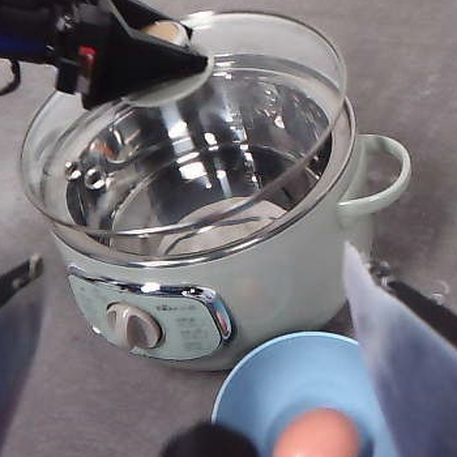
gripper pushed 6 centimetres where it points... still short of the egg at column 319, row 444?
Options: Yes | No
Yes
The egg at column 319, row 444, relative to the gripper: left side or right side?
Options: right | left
right
